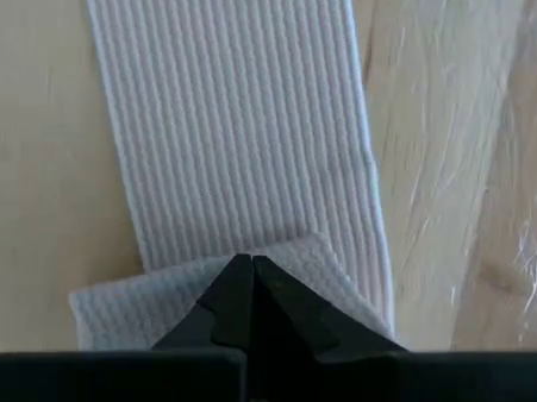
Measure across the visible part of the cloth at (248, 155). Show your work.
Real span ≈ 7.4 cm
Endpoints: (122, 175), (368, 137)
Apparent span = √((368 - 122)² + (175 - 137)²) = 249 px
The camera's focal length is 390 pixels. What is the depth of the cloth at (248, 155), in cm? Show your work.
Depth = focal length · real span / apparent span = 390 · 7.4 / 249 = 11.6 cm
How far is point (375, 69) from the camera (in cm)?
11.3
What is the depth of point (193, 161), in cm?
11.2
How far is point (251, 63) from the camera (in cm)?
11.2
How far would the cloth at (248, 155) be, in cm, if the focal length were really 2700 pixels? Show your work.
Depth = focal length · real span / apparent span = 2700 · 7.4 / 249 = 80.2 cm
